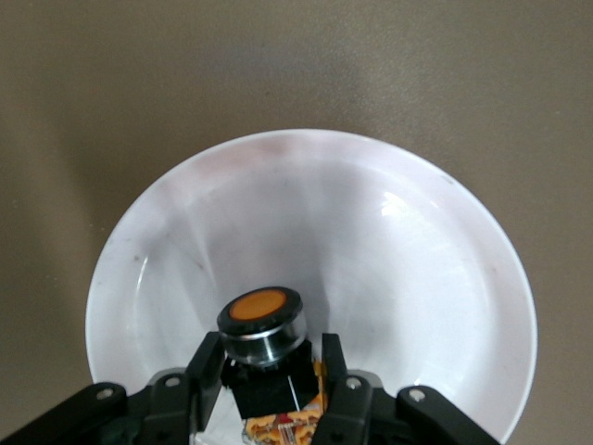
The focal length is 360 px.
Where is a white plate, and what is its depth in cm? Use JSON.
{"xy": [400, 264], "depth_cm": 14.7}
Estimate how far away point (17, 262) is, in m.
0.166
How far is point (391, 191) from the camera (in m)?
0.138
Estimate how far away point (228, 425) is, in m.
0.170
